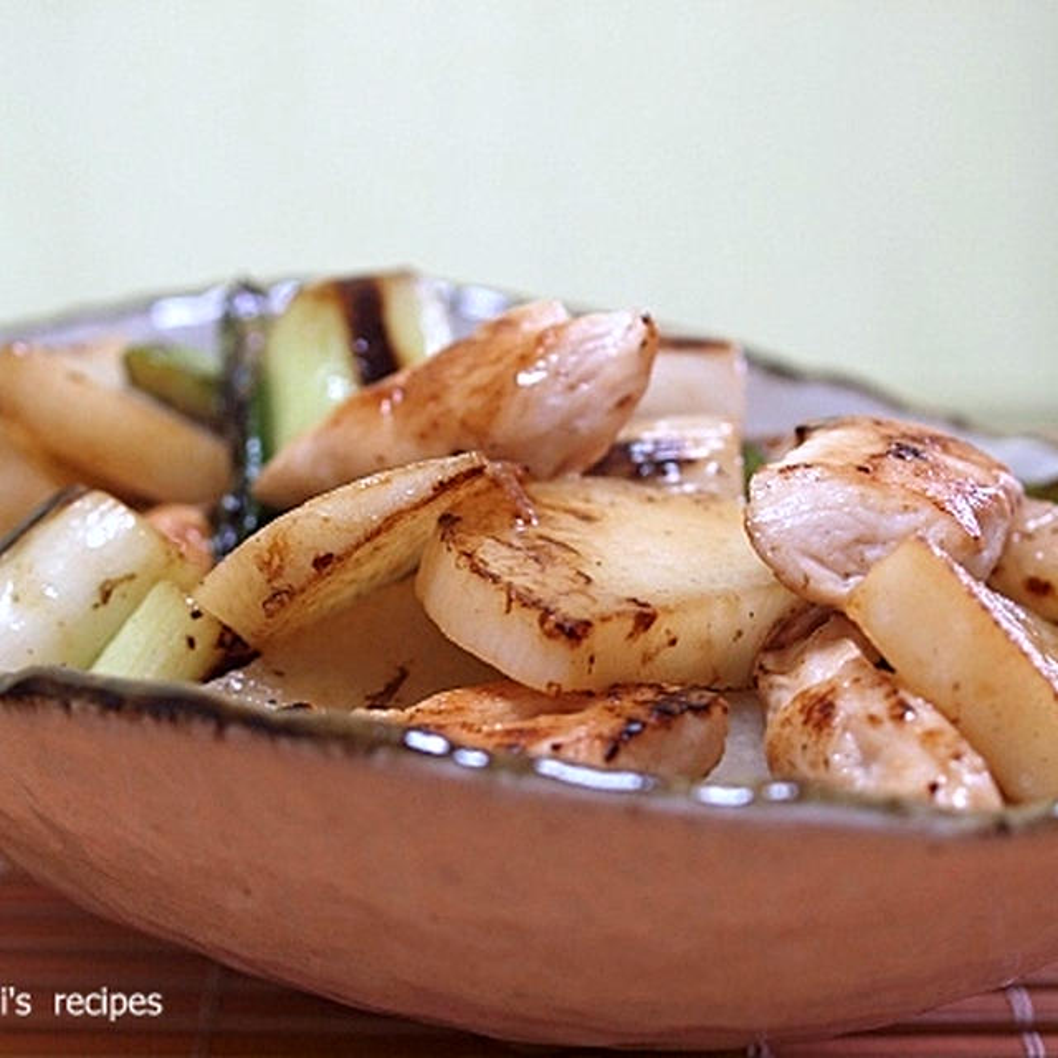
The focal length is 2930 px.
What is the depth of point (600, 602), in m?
0.39
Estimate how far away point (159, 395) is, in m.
0.53
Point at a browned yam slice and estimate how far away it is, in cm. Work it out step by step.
Location: (334, 546)
Edge pixels: (219, 615), (486, 463)
Apparent size = √((486 - 219)² + (615 - 463)²) = 307 px
Real size ≈ 4.2 cm
Distance from the camera = focal length × real size / apparent size = 2930 × 4.2 / 307 = 40.1 cm
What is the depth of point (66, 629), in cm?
42.1
